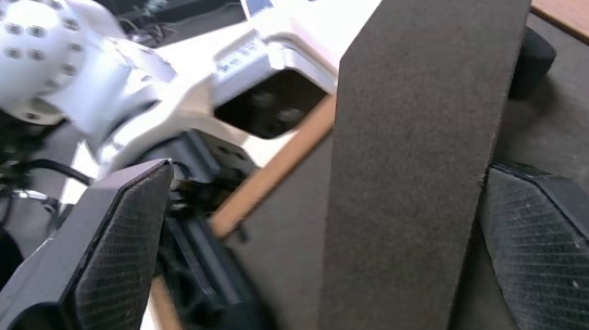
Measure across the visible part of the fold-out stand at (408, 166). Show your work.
Actual span ≈ 3.4 cm
Edges: (332, 146), (481, 185)
Apparent span = sqrt((481 - 332)^2 + (185 - 146)^2) = 154 px
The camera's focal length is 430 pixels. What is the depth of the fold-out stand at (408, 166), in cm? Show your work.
Depth = focal length * actual span / apparent span = 430 * 3.4 / 154 = 9.5 cm
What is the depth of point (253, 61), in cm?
15.9
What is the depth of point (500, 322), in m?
0.094
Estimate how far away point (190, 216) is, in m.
0.149
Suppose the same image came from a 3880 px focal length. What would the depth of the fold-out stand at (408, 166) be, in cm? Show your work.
Depth = focal length * actual span / apparent span = 3880 * 3.4 / 154 = 85.7 cm
